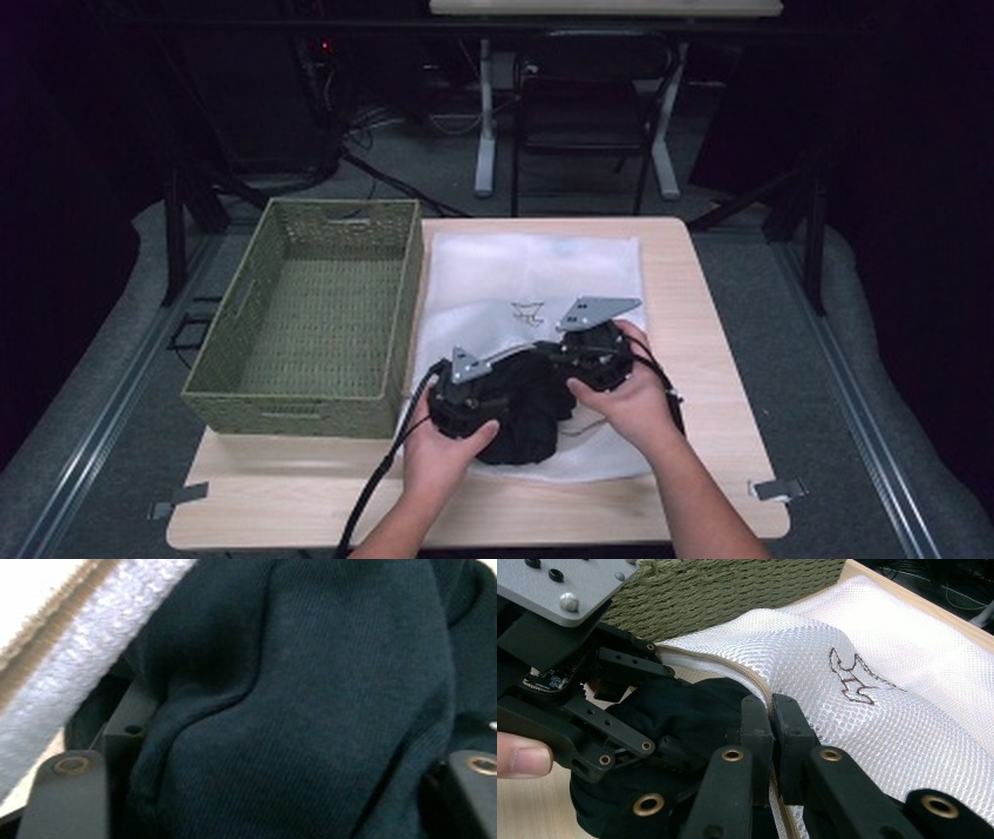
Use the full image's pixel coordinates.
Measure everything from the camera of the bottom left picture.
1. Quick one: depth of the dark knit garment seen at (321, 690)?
71 millimeters
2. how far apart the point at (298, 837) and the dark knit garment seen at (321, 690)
25 millimeters
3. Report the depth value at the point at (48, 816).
60 millimeters
